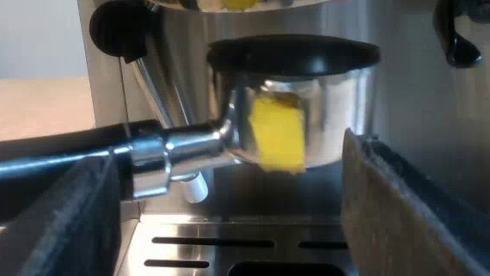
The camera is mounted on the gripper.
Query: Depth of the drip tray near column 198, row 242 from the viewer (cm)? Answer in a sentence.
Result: Relative to the camera, the drip tray near column 198, row 242 sits at a depth of 28.9 cm.
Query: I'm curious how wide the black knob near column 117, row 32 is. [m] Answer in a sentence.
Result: The estimated width of the black knob near column 117, row 32 is 0.027 m.
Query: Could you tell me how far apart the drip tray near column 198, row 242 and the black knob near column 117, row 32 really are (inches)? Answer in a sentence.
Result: A string stretched from the drip tray near column 198, row 242 to the black knob near column 117, row 32 would measure 4.9 in.
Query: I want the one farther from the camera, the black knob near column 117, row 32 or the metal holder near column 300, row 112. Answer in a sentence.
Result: Of the black knob near column 117, row 32 and the metal holder near column 300, row 112, the more distant from the viewpoint is the black knob.
